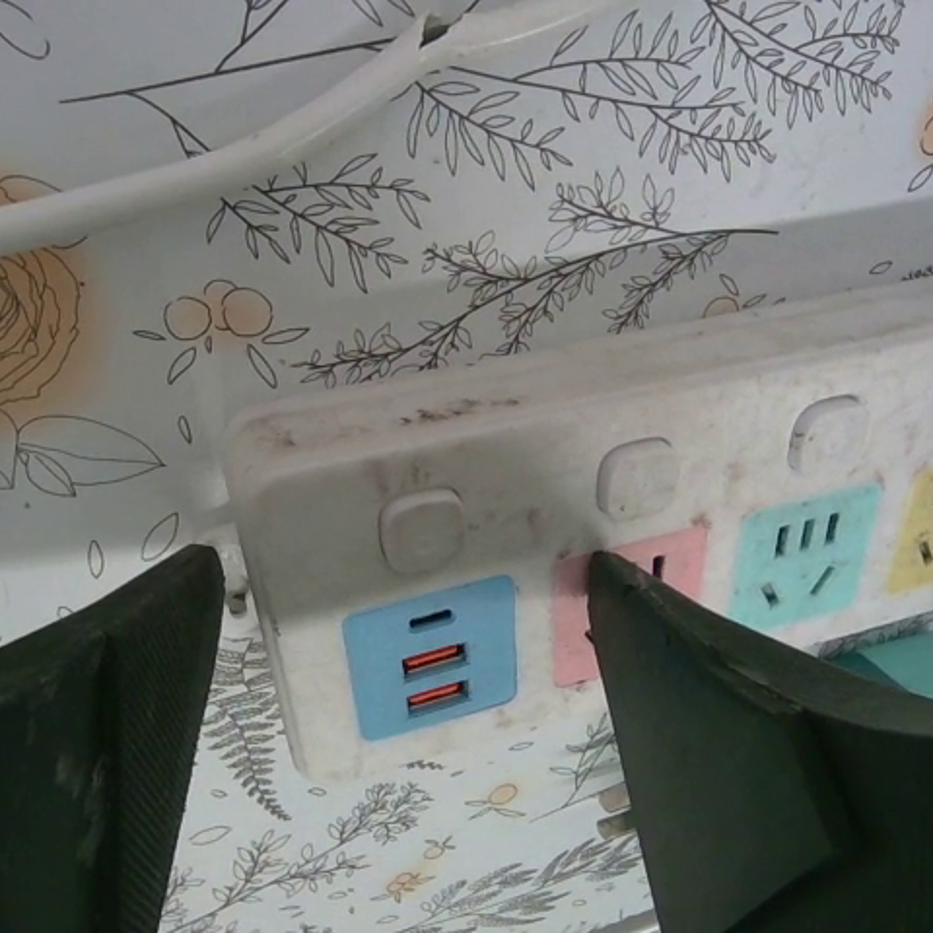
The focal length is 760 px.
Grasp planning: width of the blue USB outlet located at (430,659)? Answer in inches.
1.3
